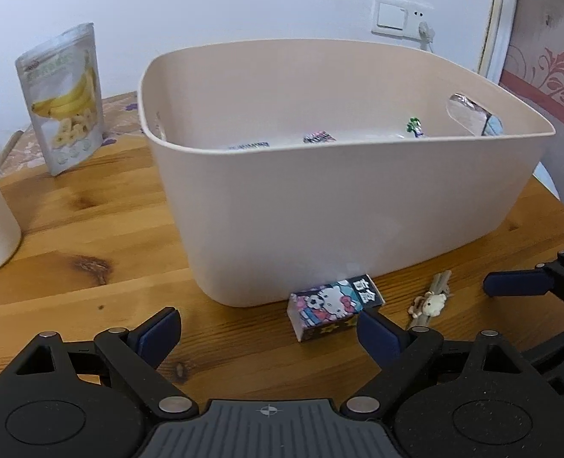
Operator: Guess how far the point at (211, 381) is from the lens.
(A) 34.6 cm
(B) 74.8 cm
(C) 16.0 cm
Robot: C
Operator: Give the 3D distance separating the point at (102, 75) and the point at (16, 88).
(A) 17.4 cm
(B) 8.5 cm
(C) 35.8 cm
Robot: A
Operator: Guess how far the point at (393, 121) is from the lens.
(A) 19.4 cm
(B) 34.8 cm
Robot: B
Operator: What is the depth value of the point at (16, 88)?
(A) 112.2 cm
(B) 64.6 cm
(C) 37.2 cm
Robot: C
Operator: Tell me how far it is between the point at (211, 381) and the point at (65, 214).
(A) 21.4 cm
(B) 14.2 cm
Robot: A
Operator: camera to the point at (470, 303) longer than camera to the point at (65, 214)?
(A) No
(B) Yes
Robot: A
Operator: Determine whether the point at (246, 210) is located at a distance greater than 28 cm from the camera.
(A) No
(B) Yes
Robot: A
